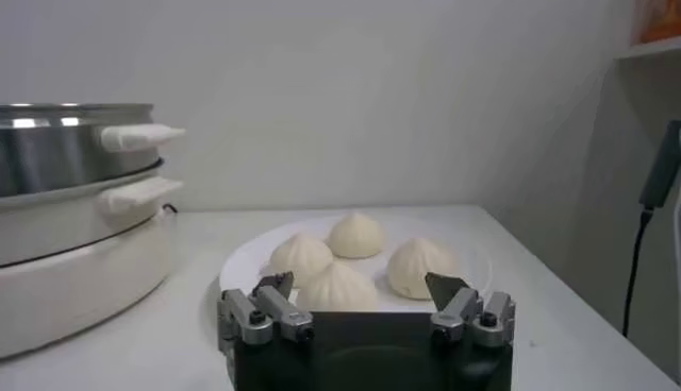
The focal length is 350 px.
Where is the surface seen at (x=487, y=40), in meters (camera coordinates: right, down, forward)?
(0.274, -0.306, 0.660)

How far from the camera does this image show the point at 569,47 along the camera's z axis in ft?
2.179

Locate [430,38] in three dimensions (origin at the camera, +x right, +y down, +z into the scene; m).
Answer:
(0.165, -0.309, 0.659)

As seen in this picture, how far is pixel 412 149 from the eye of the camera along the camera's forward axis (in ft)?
2.346

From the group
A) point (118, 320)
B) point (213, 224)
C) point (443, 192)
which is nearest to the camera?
point (118, 320)

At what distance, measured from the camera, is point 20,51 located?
0.674 m

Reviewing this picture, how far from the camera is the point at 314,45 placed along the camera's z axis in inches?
25.95

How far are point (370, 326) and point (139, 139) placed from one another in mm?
301

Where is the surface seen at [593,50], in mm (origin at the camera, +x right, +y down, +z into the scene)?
(480, -291, 666)

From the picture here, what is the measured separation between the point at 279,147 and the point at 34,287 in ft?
1.529

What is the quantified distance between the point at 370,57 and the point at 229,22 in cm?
27.4

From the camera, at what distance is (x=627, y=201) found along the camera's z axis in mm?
758

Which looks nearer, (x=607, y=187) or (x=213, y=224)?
(x=213, y=224)

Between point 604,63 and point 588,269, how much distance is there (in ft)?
1.463

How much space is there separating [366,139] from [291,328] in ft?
1.938

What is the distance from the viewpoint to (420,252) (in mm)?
375

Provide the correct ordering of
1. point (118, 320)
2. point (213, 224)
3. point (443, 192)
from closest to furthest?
point (118, 320), point (213, 224), point (443, 192)

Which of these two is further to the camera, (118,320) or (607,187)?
(607,187)

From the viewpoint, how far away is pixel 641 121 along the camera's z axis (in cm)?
70.1

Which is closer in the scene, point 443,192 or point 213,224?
point 213,224

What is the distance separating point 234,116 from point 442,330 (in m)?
0.637

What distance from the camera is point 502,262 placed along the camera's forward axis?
1.543 feet

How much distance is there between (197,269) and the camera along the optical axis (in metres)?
0.472
